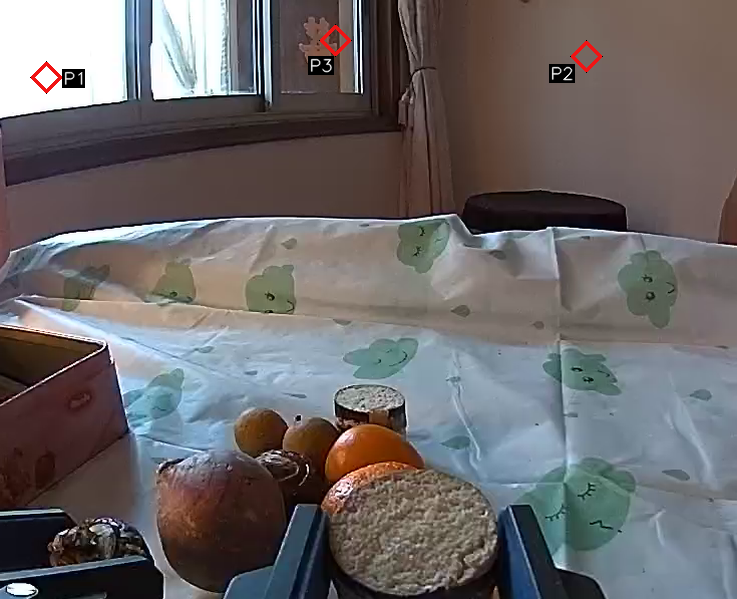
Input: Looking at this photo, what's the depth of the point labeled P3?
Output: About 7.5 feet
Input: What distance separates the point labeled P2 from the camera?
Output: About 7.5 feet
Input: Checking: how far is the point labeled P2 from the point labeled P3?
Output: About 3.3 feet
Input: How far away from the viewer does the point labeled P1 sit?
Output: About 4.3 feet
